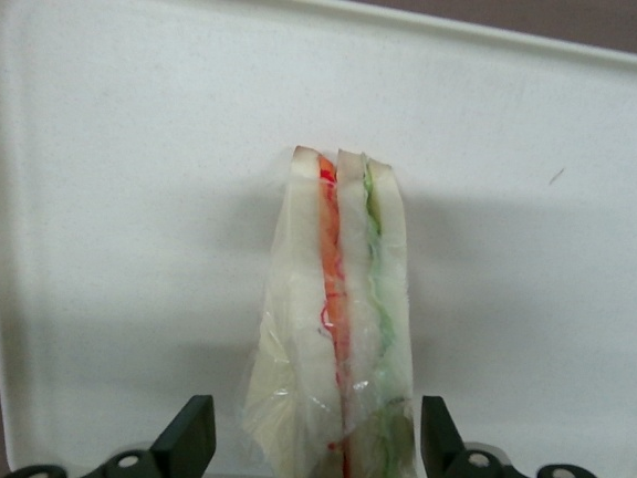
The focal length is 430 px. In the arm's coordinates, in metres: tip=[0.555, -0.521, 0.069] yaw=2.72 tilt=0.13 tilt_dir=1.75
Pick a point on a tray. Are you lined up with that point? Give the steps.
Tray: pixel (546, 157)
Spot straight below the gripper: (320, 408)
Gap right in the image ≈ 0.115 m
Gap up in the image ≈ 0.090 m
Image right, in the arm's axes = (cos(yaw), sin(yaw)) = (cos(2.72), sin(2.72)) = (-0.912, 0.409)
Image up, in the arm's axes = (-sin(yaw), cos(yaw)) = (-0.409, -0.912)
Move = gap right · image right + gap up · image up = 0.115 · (-0.912, 0.409) + 0.090 · (-0.409, -0.912) = (-0.142, -0.035) m
Target = tip + move = (0.555, -0.521) + (-0.142, -0.035) = (0.413, -0.556) m
Distance to move = √((-0.142)² + (-0.035)²) = 0.146 m
Lined up (within 0.02 m)? 0.146 ≥ 0.02, so no
